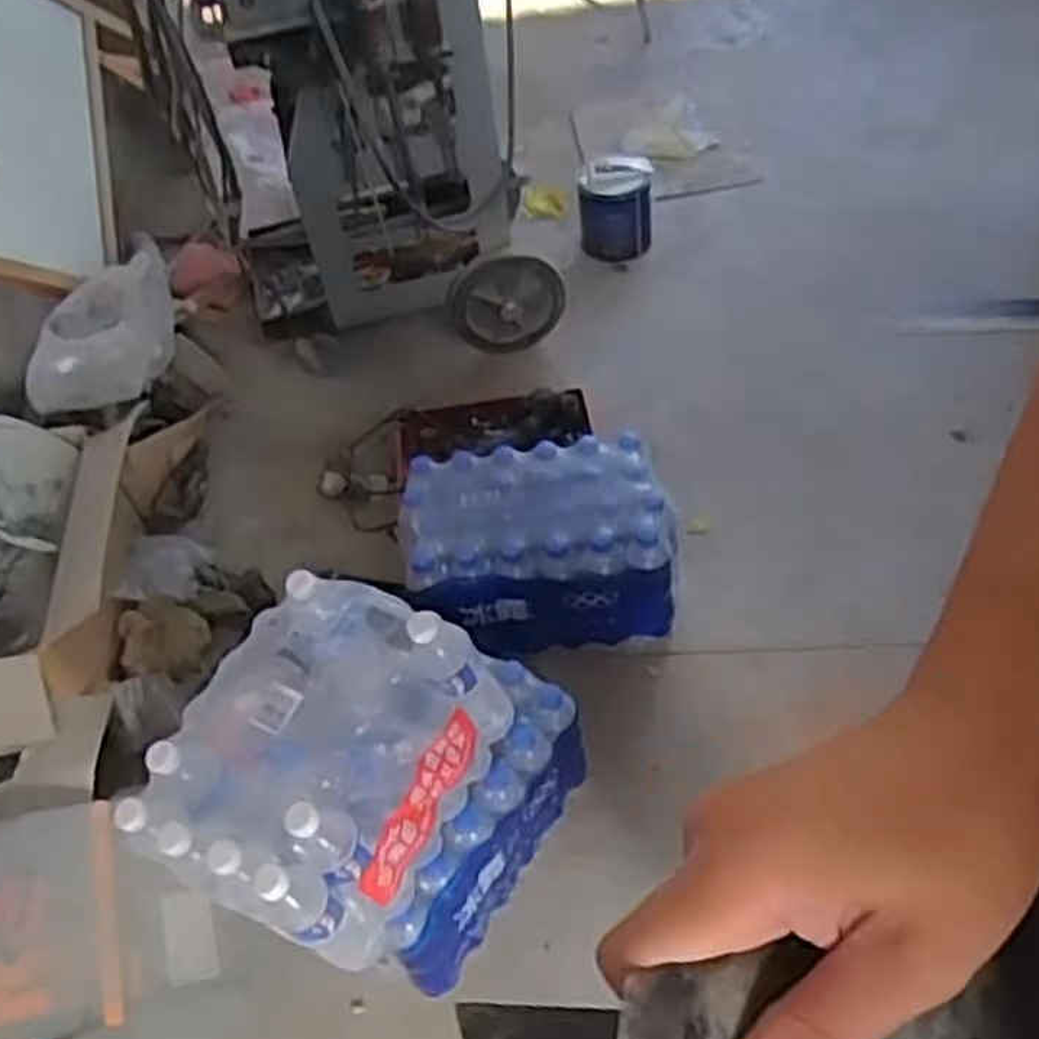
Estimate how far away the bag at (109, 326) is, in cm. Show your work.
Edge pixels: (28, 401), (171, 294)
Physical size ≈ 29.5 cm
Apparent size = √((171 − 28)² + (401 − 294)²) = 179 px
Focal length ≈ 1070 px
Depth = focal length × physical size ÷ apparent size = 1070 × 29.5 ÷ 179 = 176.3 cm
